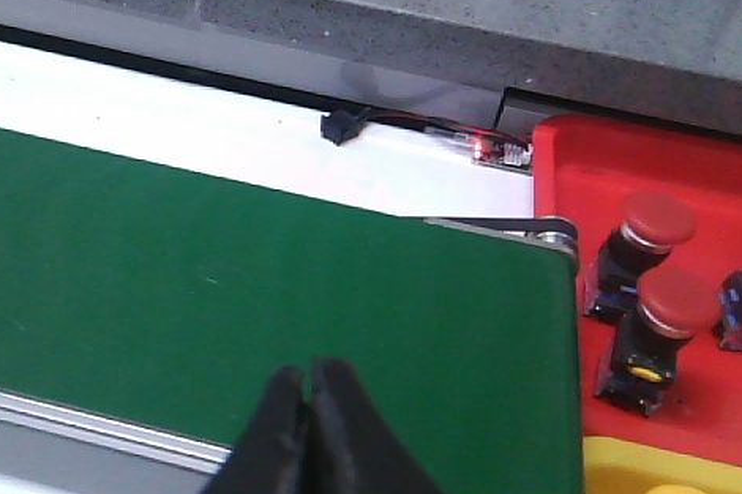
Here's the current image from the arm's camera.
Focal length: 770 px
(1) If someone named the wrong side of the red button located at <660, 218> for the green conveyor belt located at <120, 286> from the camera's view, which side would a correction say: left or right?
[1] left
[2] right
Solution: [1]
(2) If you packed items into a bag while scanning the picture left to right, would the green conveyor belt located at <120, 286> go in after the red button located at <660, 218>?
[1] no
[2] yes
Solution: [1]
